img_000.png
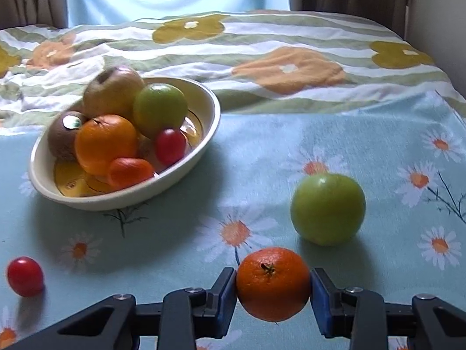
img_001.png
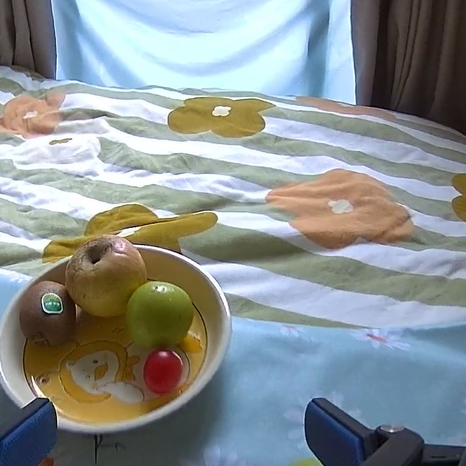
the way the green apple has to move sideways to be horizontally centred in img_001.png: right.
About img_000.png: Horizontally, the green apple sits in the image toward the right.
